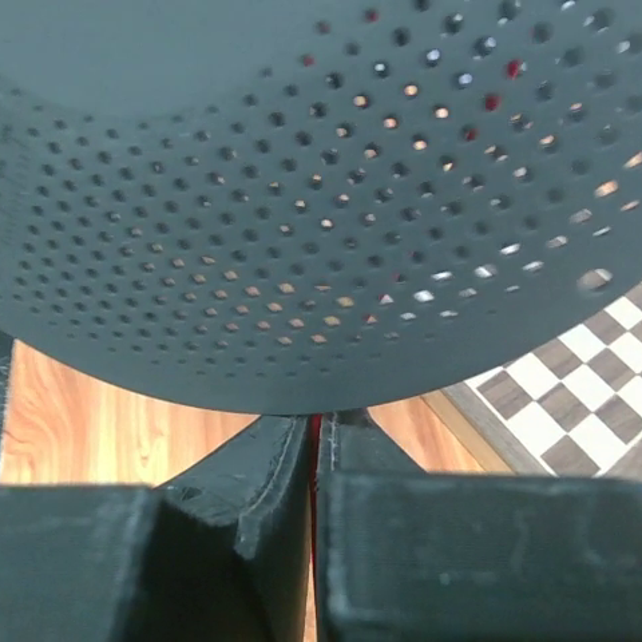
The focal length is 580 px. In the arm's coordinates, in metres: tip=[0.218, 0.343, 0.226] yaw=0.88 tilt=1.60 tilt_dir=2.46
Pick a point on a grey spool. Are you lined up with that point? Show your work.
Grey spool: at (281, 203)
Spot straight below the gripper: (254, 610)
Gap right in the picture ~ -0.017 m (as if seen from straight overhead; perspective puts the point's pixel right of the landing spot)
Gap up in the picture ~ -0.018 m (as if seen from straight overhead; perspective puts the point's pixel above the landing spot)
Picture right, in the arm's axes = (cos(yaw), sin(yaw)) = (cos(0.88), sin(0.88)) = (0.637, 0.771)
Picture up, in the arm's axes = (-sin(yaw), cos(yaw)) = (-0.771, 0.637)
Move = gap right * picture right + gap up * picture up = -0.017 * (0.637, 0.771) + (-0.018) * (-0.771, 0.637) = (0.003, -0.025) m
Goal = tip + move = (0.218, 0.343) + (0.003, -0.025) = (0.221, 0.318) m
Distance to move = sqrt(0.003**2 + (-0.025)**2) = 0.025 m
Lined up (within 0.02 m)? 0.025 >= 0.02, so no
